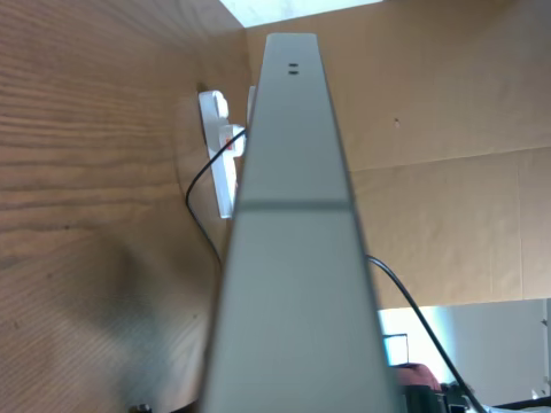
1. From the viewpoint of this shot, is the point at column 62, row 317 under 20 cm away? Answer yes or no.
no
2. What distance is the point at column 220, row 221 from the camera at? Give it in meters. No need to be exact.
The point at column 220, row 221 sits about 0.63 m away.
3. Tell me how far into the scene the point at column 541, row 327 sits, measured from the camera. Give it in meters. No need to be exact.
That's 3.38 m.
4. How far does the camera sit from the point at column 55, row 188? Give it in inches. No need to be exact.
That's 11 in.
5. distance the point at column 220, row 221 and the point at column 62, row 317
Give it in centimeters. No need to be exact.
37 cm or so.
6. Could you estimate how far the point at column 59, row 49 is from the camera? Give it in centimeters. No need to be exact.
The depth is 31 cm.
